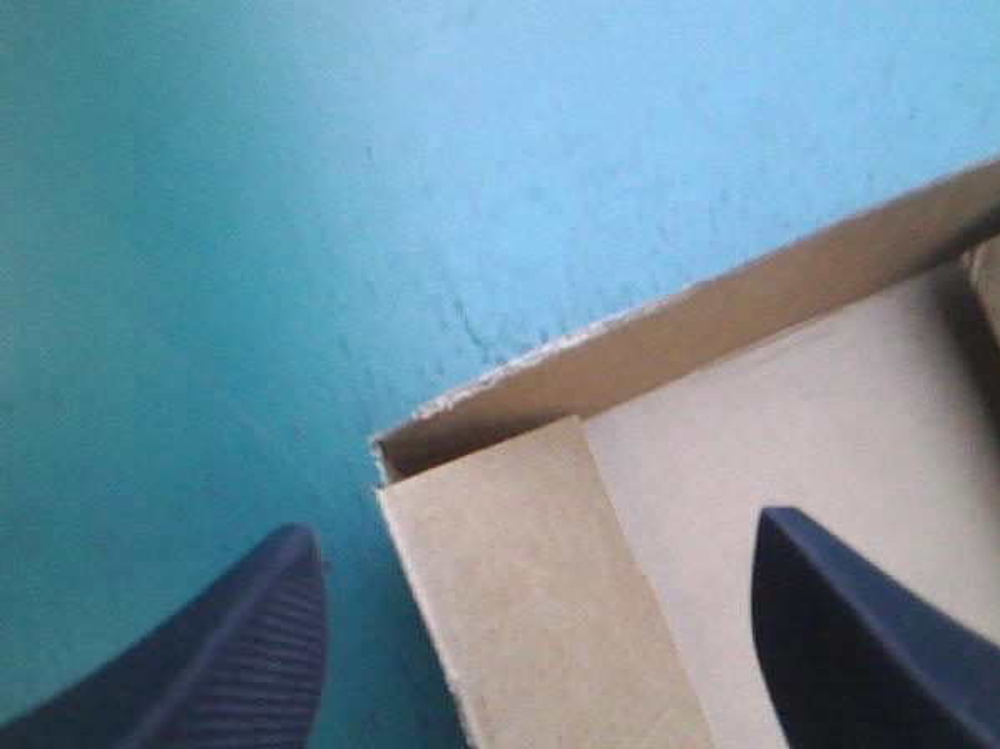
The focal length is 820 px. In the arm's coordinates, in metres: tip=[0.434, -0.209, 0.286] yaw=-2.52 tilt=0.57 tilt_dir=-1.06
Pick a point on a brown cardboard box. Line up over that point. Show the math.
Brown cardboard box: at (860, 371)
Going straight down, the gripper lands at: (500, 549)
Gap right in the image ~ 0.144 m
Gap up in the image ~ 0.065 m
Image right, in the arm's axes = (cos(yaw), sin(yaw)) = (cos(-2.52), sin(-2.52)) = (-0.813, -0.582)
Image up, in the arm's axes = (-sin(yaw), cos(yaw)) = (0.582, -0.813)
Move = gap right * image right + gap up * image up = 0.144 * (-0.813, -0.582) + 0.065 * (0.582, -0.813) = (-0.079, -0.137) m
Target = tip + move = (0.434, -0.209) + (-0.079, -0.137) = (0.355, -0.346) m
Distance to move = sqrt((-0.079)**2 + (-0.137)**2) = 0.158 m
Lined up before the move (within 0.02 m)? 0.158 >= 0.02, so no
